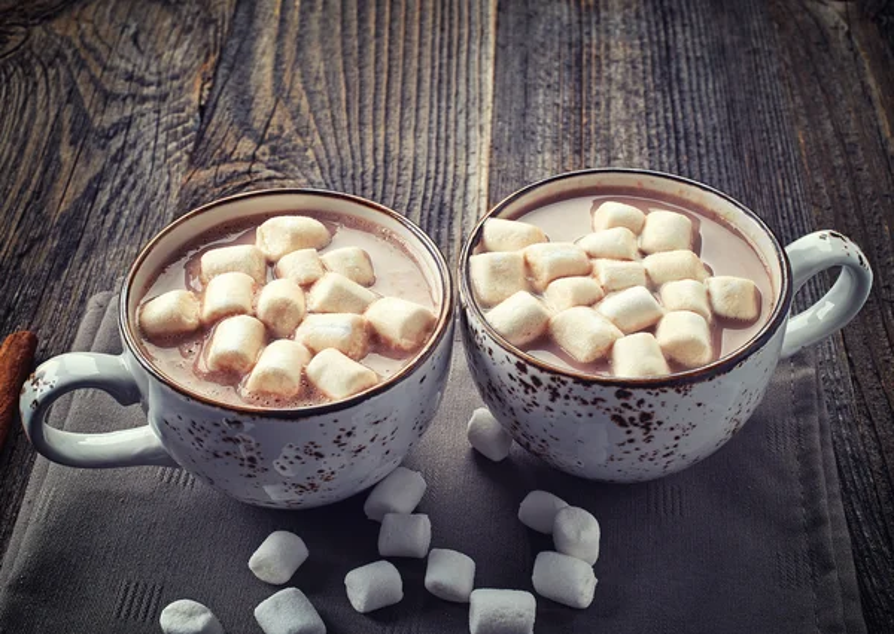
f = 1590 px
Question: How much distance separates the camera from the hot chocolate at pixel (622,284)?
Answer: The hot chocolate at pixel (622,284) sits about 506 mm away.

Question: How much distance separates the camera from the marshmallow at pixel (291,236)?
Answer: The marshmallow at pixel (291,236) sits about 518 mm away.

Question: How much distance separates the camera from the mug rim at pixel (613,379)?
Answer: The mug rim at pixel (613,379) sits about 468 mm away.

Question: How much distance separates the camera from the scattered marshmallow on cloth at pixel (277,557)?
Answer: The scattered marshmallow on cloth at pixel (277,557) sits about 499 mm away.

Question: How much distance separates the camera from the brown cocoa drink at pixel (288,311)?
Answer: The brown cocoa drink at pixel (288,311) sits about 493 mm away.

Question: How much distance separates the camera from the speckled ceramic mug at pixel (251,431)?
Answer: The speckled ceramic mug at pixel (251,431) sits about 464 mm away.

